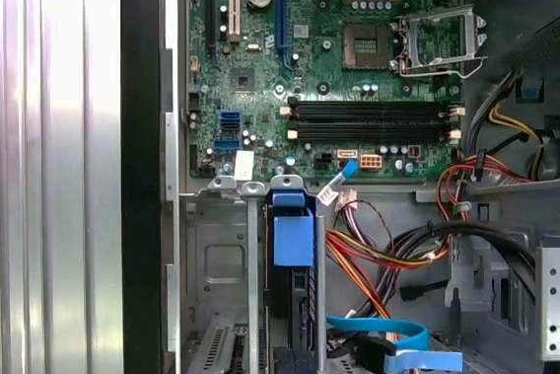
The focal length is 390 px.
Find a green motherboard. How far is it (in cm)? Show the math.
Position in the image: (310, 52)
Opposite edges: (188, 77), (457, 77)
Span in the image = 457 - 188 = 269 px
Physical span ≈ 24.3 cm
Depth = focal length · physical span / span in the image = 390 · 24.3 / 269 = 35.2 cm
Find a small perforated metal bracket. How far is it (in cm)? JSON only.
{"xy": [559, 268], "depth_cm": 20.7}
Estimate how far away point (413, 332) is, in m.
0.225
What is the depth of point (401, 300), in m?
0.369
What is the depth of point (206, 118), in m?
0.347
